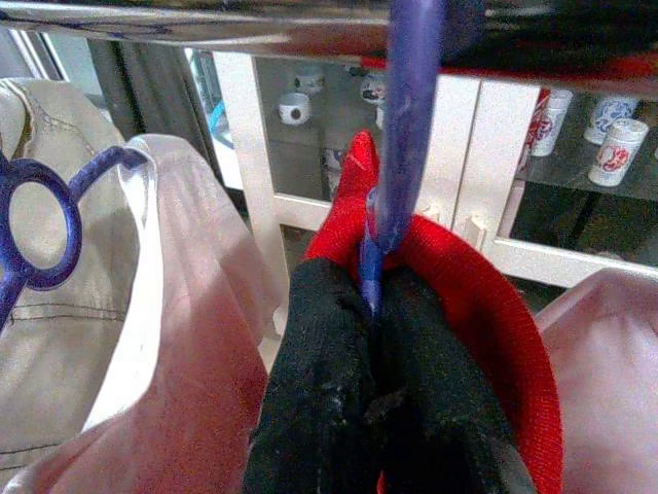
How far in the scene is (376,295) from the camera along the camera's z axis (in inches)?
3.03

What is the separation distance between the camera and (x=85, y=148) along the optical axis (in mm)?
346

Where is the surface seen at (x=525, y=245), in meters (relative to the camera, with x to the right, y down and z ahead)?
(0.295, 0.003, 0.623)

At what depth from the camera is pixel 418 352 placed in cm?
6.5

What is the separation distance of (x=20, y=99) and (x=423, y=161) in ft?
1.08

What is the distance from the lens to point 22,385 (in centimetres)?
30.5

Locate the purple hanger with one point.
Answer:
[396,196]

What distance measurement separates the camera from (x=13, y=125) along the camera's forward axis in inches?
11.19

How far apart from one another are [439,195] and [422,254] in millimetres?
486

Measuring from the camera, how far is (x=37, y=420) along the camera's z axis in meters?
0.32

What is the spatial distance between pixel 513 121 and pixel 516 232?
22.0 cm

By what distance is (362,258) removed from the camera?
80 millimetres

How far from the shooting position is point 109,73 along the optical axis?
856 mm

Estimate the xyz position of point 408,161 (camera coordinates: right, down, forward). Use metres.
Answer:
(0.012, -0.012, 0.061)

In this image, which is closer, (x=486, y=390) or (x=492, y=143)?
(x=486, y=390)

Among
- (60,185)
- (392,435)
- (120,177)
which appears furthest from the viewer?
(120,177)

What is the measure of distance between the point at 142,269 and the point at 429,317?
8.63 inches

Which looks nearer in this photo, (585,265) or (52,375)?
(52,375)
